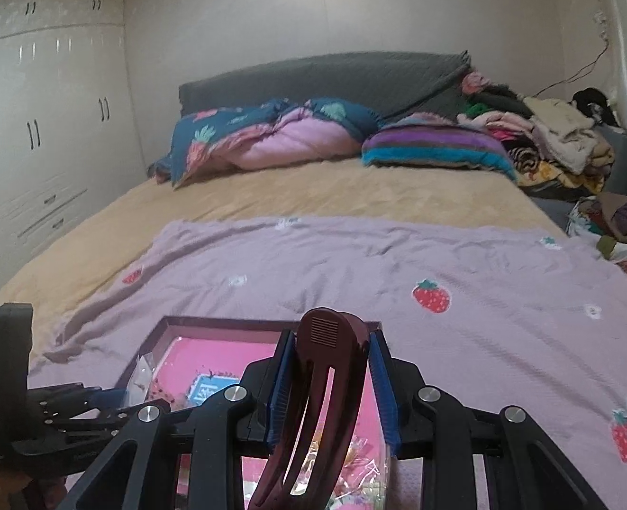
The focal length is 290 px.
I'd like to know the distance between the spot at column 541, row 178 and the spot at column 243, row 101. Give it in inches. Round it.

78 inches

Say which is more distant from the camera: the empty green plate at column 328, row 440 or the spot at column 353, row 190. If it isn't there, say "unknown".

unknown

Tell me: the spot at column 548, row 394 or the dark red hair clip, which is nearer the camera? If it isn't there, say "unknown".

the dark red hair clip

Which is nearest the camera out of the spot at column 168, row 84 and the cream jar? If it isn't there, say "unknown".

unknown

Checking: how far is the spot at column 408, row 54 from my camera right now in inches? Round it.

62 inches

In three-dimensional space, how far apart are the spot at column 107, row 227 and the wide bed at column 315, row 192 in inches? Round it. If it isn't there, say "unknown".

33 inches

